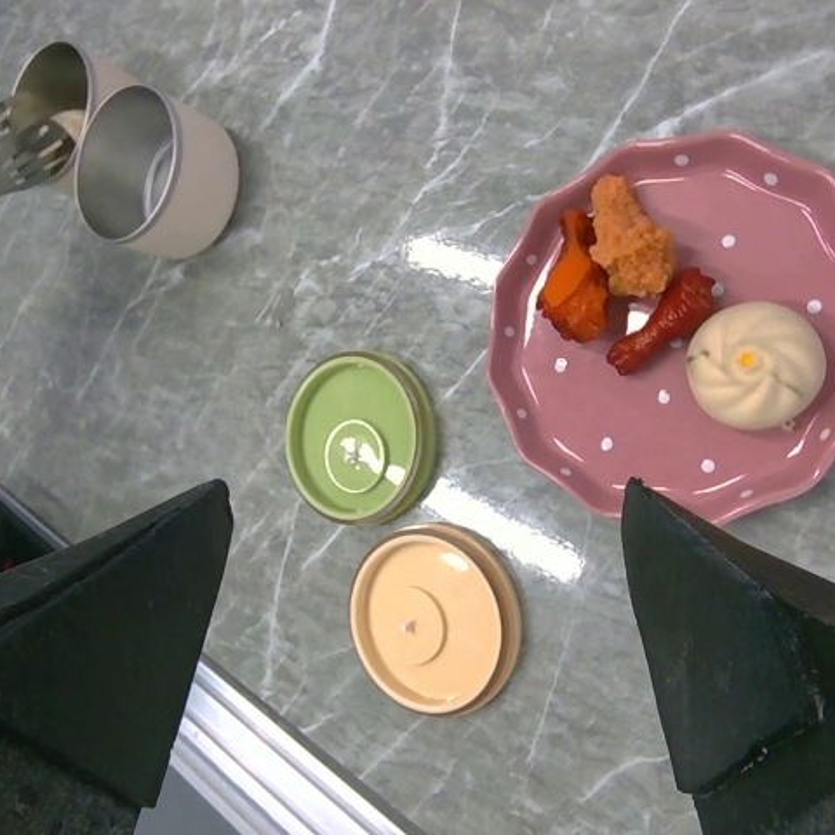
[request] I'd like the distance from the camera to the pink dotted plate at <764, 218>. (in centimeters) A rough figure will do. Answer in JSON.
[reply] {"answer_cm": 33}
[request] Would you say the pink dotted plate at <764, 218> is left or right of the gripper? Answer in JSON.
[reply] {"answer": "right"}
